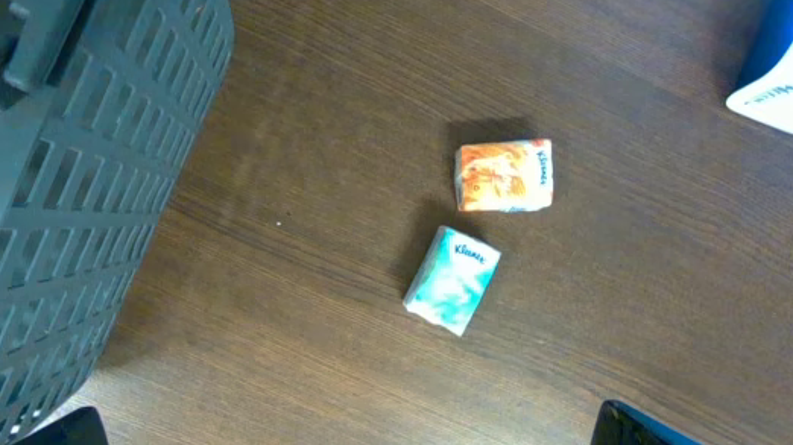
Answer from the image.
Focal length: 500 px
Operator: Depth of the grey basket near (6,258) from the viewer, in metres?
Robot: 0.195m
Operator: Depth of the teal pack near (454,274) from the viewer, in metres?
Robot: 0.392m
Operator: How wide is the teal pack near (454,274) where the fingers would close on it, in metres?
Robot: 0.053m
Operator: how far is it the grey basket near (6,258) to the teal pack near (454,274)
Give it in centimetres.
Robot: 29.5cm
